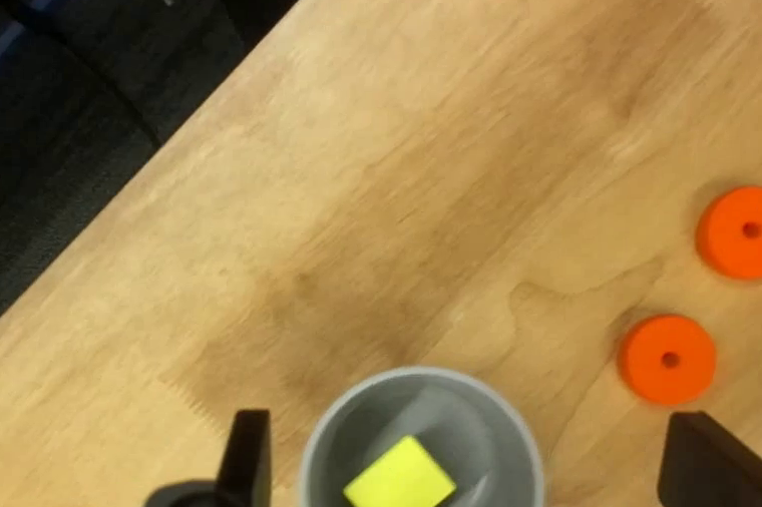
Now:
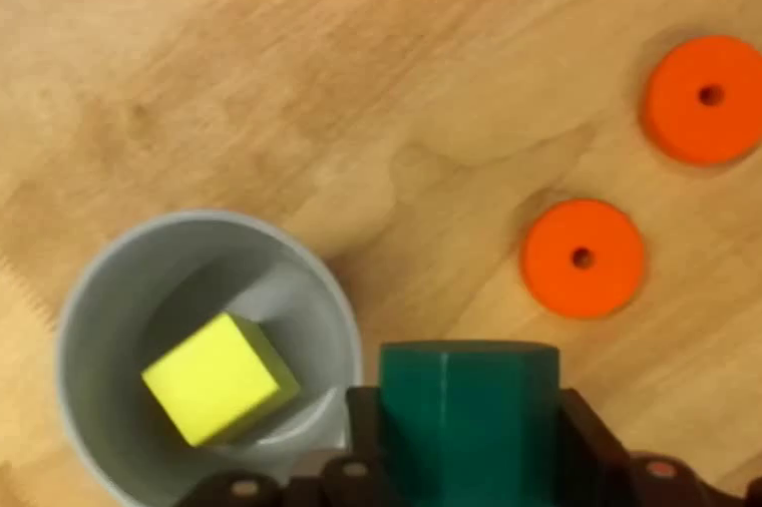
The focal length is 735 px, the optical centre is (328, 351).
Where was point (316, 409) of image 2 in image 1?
[472, 495]
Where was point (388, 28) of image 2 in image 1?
[495, 197]
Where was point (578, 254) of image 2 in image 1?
[665, 356]
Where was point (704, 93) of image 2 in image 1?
[746, 229]
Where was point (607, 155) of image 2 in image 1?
[675, 278]
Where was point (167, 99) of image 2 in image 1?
[324, 266]
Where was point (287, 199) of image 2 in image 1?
[429, 335]
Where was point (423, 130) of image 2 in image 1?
[531, 272]
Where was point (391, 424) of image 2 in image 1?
moved
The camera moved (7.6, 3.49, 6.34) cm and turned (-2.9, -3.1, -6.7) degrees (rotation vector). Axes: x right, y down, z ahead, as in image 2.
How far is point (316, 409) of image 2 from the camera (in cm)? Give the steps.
Same point in image 1: (472, 495)
Lens distortion: small
With the camera's turn undone = (472, 495) rotated by (2.9, 3.1, 6.7) degrees = (496, 476)
Shift in x = 496 - 316 = 180 px
Pixels from centre = 496 - 328 = 168 px
Depth = (focal length · move right - pixels from centre · move ahead) / shift = (735 · 7.6 - 168 · 6.34) / 180 = (5586 - 1065.12) / 180 = 4520.88 / 180 = 25.1 cm
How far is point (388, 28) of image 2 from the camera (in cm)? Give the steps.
Same point in image 1: (495, 197)
Lens distortion: small
With the camera's turn undone = (495, 197) rotated by (2.9, 3.1, 6.7) degrees = (559, 179)
Shift in x = 559 - 388 = 171 px
Pixels from centre = 559 - 328 = 231 px
Depth = (focal length · move right - pixels from centre · move ahead) / shift = (735 · 7.6 - 231 · 6.34) / 171 = (5586 - 1464.54) / 171 = 4121.46 / 171 = 24.1 cm
